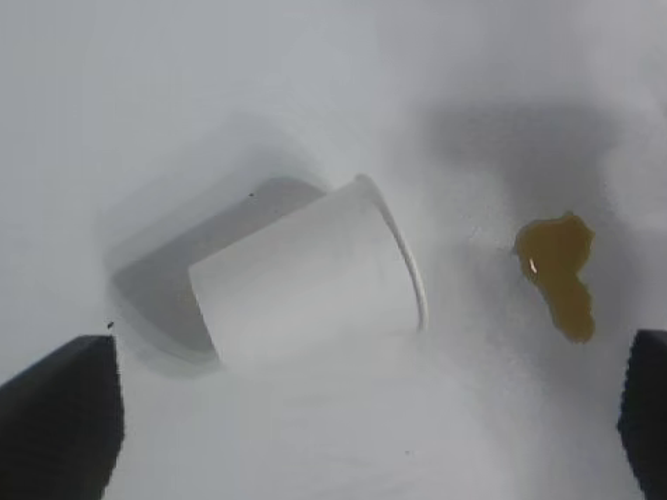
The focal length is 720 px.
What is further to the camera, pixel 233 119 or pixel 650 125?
pixel 650 125

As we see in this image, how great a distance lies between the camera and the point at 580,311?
1.174 feet

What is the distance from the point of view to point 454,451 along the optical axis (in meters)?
0.339

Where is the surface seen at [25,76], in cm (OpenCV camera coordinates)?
(-12.6, -7.2, 30.5)

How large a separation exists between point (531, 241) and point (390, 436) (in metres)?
0.116

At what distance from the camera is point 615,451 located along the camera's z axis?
0.359 meters

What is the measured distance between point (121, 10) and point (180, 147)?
0.210 ft

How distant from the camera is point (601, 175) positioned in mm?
365

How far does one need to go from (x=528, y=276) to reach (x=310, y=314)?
5.41 inches

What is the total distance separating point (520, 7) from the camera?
35.9cm

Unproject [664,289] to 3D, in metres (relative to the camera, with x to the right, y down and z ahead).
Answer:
(0.172, 0.020, 0.369)

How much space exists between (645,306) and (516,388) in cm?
8.3

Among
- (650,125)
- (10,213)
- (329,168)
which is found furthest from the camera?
(650,125)

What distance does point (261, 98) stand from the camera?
1.075 ft

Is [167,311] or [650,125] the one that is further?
[650,125]

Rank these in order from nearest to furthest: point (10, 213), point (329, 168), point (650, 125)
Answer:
1. point (10, 213)
2. point (329, 168)
3. point (650, 125)

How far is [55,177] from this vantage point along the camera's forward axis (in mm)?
306

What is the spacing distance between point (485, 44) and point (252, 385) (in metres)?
0.199

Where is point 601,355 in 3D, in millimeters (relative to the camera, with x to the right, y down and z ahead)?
(135, 53, 360)

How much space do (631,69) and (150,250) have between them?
0.853 feet

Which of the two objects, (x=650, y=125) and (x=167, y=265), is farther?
(x=650, y=125)

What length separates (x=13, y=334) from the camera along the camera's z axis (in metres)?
0.298

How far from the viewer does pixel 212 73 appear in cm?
32.3
